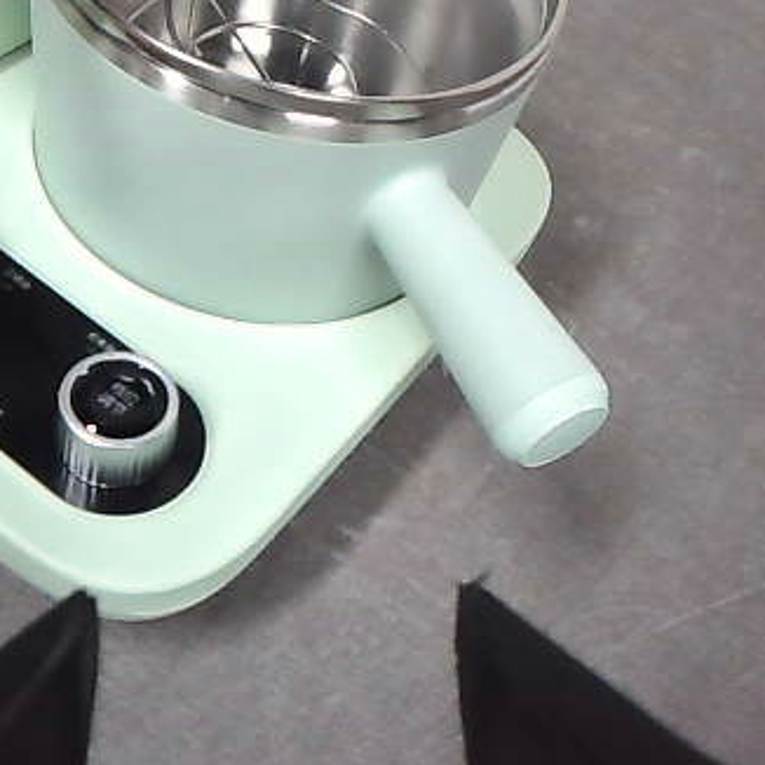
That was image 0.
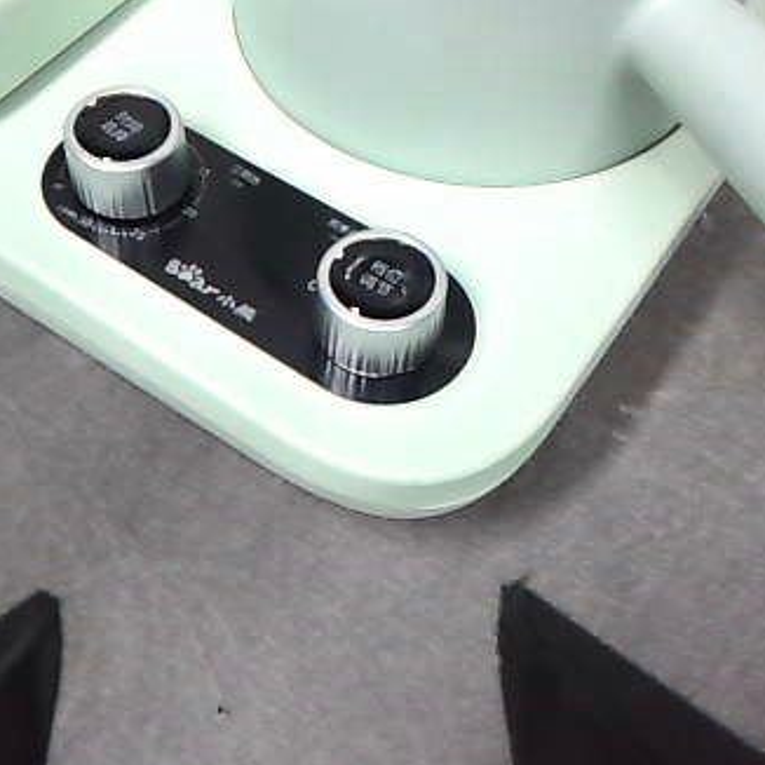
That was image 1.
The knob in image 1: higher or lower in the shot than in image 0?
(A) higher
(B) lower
A
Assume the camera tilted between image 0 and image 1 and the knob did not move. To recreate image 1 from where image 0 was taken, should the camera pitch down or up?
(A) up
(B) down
B
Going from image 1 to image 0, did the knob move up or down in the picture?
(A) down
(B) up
A
